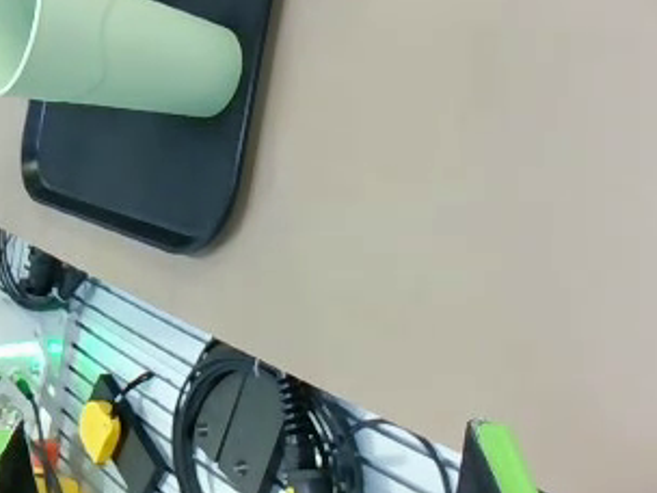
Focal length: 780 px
the spot at (258, 210) depth value (centimetres):
50.3
spatial distance the spot at (74, 115) to the spot at (625, 52) (centimetres):
50.6
viewer distance to the spot at (541, 148) (centimetres):
36.8
straight-line distance the spot at (541, 148) to the spot at (288, 385) (centimetres):
35.8
